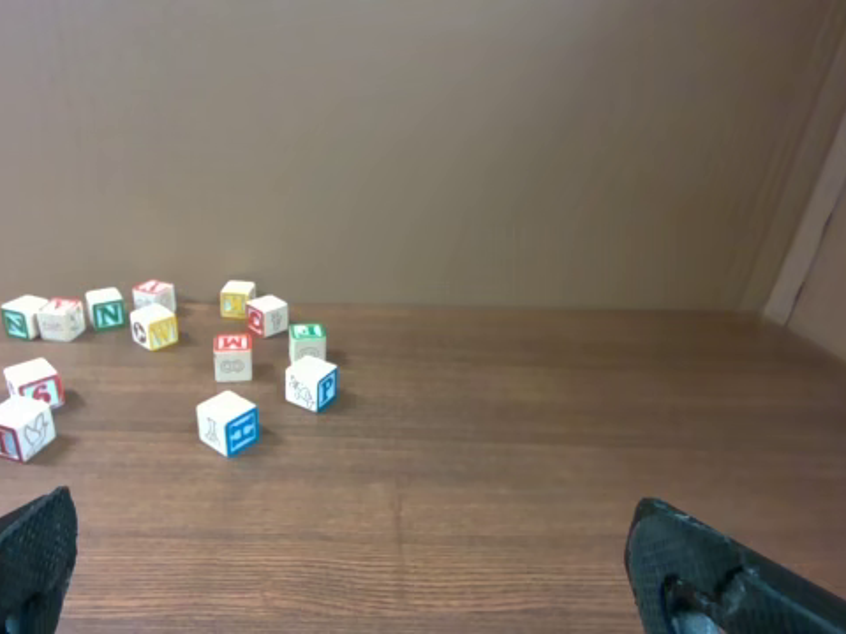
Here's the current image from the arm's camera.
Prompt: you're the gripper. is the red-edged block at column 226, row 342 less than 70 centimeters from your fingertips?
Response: yes

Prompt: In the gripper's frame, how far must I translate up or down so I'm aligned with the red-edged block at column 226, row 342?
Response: down by 15.0 centimeters

